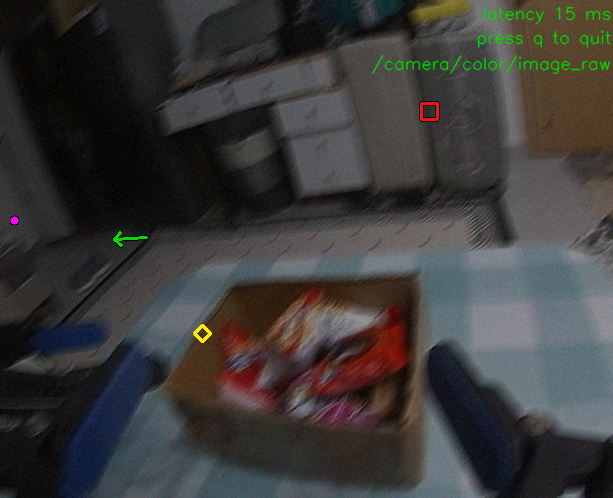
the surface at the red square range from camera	1.42 metres
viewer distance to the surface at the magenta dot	2.61 metres
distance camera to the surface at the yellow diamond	0.32 metres
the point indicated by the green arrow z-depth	2.32 metres
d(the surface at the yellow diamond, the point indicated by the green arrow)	2.35 metres
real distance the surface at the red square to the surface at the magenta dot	3.44 metres
